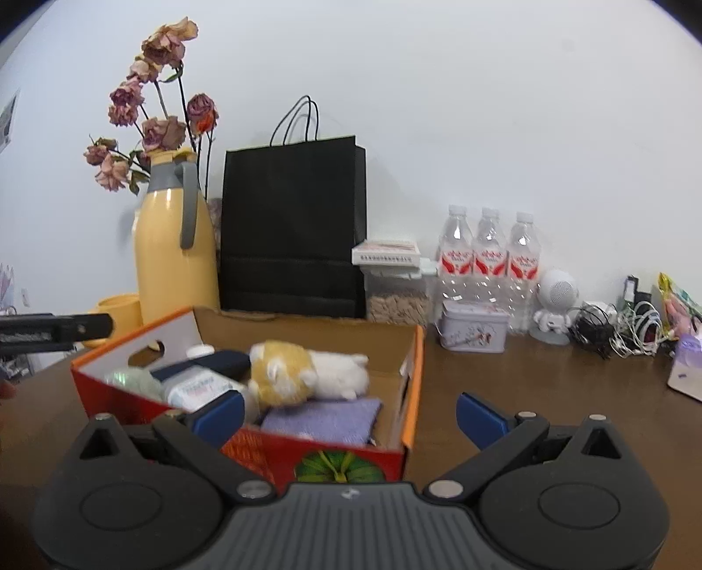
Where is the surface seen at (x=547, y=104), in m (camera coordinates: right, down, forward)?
(0.385, -0.417, 0.455)

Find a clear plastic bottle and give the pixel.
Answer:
(198, 386)

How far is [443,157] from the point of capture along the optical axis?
539 mm

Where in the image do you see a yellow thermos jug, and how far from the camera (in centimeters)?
(171, 254), 42.0 centimeters

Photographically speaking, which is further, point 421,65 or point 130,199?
point 130,199

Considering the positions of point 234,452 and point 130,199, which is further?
point 130,199

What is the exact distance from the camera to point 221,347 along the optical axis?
1.490 ft

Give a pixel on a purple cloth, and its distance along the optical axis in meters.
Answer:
(325, 421), 0.273 meters

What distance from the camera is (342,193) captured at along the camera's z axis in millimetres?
481

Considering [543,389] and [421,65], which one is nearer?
[543,389]

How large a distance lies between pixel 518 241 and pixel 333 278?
0.337 metres

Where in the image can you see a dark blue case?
[224, 361]

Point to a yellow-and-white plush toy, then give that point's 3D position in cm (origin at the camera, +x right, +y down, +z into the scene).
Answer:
(303, 371), at (-3.8, 4.3, 25.3)

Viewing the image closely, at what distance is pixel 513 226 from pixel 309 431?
1.667 feet

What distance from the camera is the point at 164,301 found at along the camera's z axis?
1.428 feet

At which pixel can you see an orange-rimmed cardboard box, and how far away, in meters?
(415, 382), 0.248 meters

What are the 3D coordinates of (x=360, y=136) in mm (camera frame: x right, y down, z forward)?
(16, -343, 557)

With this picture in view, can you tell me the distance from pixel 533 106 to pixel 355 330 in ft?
1.822

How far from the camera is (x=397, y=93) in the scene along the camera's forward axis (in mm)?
516

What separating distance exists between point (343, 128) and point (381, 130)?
7.5 centimetres

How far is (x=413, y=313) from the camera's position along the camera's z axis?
0.496 m

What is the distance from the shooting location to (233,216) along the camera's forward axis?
1.774 feet

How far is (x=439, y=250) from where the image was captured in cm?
56.8
